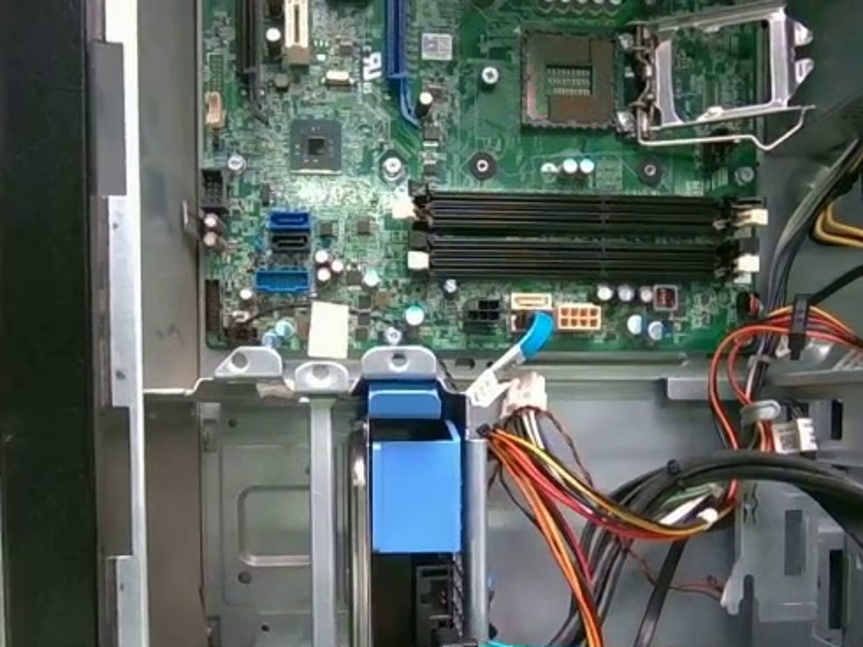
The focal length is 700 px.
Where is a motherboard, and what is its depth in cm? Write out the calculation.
Pixel: (424, 164)
Opposite edges: (201, 176), (754, 176)
Span in the image = 754 - 201 = 553 px
Actual span ≈ 24.6 cm
Depth = focal length * actual span / span in the image = 700 * 24.6 / 553 = 31.1 cm
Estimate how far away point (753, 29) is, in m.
0.31
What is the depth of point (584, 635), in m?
0.26
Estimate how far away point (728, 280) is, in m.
0.32
